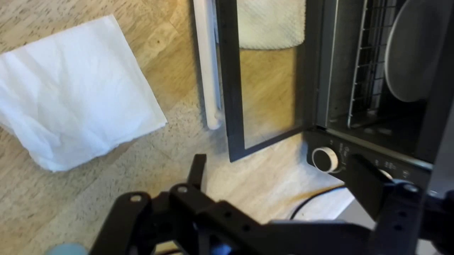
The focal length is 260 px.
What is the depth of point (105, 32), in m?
0.287
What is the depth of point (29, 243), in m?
0.341
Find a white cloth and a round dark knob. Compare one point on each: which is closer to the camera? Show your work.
White cloth: pixel (79, 106), depth ≈ 29.6 cm
Round dark knob: pixel (325, 160), depth ≈ 42.0 cm
Compare the depths: 29.6 < 42.0
Closer: white cloth
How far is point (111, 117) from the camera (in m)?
0.317
